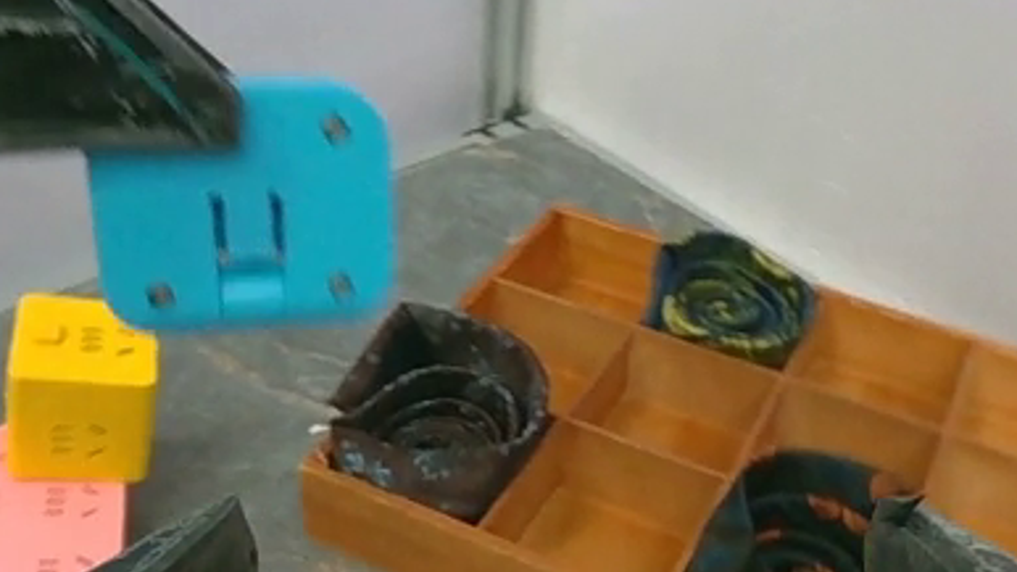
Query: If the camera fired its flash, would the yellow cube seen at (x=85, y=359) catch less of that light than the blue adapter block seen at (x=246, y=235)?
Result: Yes.
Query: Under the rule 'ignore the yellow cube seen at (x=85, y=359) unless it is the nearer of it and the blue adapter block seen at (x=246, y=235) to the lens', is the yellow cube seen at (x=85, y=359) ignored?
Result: Yes.
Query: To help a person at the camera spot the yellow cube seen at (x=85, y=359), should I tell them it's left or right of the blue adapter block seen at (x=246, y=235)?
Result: Left.
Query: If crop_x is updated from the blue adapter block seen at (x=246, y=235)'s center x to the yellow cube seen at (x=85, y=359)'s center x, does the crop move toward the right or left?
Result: Left.
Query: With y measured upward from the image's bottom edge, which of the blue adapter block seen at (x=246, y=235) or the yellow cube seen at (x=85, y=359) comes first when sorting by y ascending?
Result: The yellow cube.
